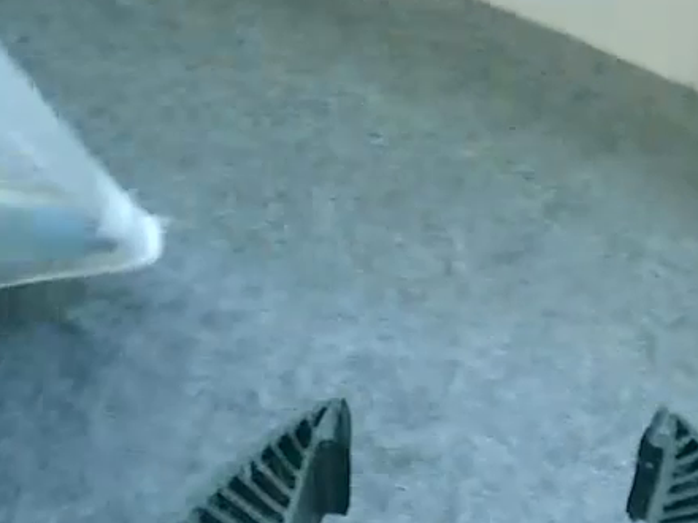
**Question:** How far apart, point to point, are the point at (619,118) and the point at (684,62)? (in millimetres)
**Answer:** ~77 millimetres

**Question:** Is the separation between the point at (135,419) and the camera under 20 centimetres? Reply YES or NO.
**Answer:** NO

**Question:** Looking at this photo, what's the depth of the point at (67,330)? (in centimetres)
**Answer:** ~28.9 centimetres

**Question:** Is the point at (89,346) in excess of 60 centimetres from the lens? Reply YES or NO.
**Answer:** NO

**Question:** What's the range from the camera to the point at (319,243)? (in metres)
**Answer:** ~0.341 metres

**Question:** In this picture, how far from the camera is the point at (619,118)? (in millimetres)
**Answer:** ~454 millimetres

